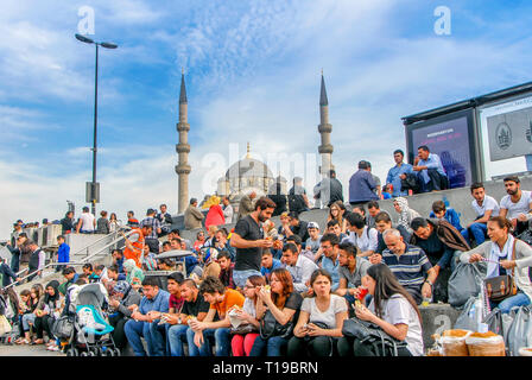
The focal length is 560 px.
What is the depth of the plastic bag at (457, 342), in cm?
425.4
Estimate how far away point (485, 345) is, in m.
4.121
